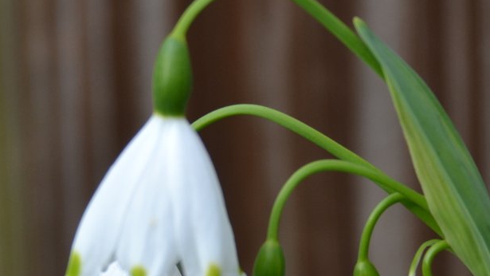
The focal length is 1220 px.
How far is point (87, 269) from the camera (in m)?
0.114
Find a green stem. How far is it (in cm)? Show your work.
Position in the image: (329, 147)
Endpoints: (227, 106), (439, 226)
Size in pixels = √((439 - 227)² + (226 - 106)²) = 244 px
Real size ≈ 2.4 cm
Distance = focal length × real size / size in pixels = 1220 × 2.4 / 244 = 12.0 cm
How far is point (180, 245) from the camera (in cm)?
11.4
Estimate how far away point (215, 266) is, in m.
0.113
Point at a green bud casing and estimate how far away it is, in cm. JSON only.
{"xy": [172, 77], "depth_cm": 11.5}
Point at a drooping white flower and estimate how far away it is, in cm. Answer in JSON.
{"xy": [158, 218], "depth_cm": 11.4}
